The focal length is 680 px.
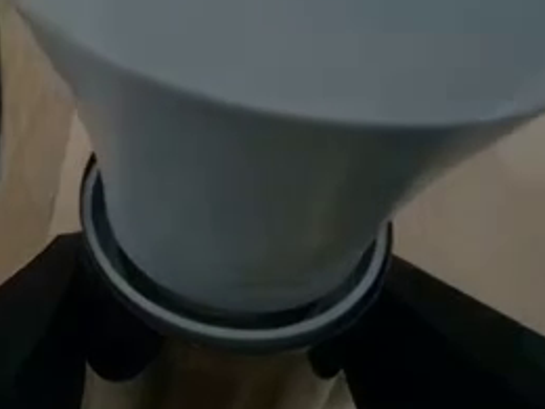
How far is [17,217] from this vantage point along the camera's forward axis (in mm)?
162

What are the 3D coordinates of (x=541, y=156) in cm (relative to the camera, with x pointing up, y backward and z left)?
(1.5, -21.5, -7.7)

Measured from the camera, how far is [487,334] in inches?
3.09

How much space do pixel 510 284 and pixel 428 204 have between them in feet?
0.092

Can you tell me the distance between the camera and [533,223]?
7.74 inches

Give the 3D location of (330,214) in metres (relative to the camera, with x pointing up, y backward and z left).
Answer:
(-0.001, -0.063, -0.005)

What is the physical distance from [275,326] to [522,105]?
1.82 inches

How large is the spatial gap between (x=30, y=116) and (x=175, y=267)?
12.7 centimetres

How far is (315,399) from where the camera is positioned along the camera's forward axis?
14.7 centimetres

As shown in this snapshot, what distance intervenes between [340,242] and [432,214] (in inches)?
4.94

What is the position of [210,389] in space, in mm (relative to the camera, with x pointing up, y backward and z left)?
(-38, -142, 13)

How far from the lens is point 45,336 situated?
0.071 meters

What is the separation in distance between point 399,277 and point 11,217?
106 mm

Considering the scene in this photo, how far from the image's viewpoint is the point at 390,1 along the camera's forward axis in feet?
0.149

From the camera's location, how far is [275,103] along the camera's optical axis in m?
0.047

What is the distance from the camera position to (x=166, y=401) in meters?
0.139

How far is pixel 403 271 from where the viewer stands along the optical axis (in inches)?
3.80
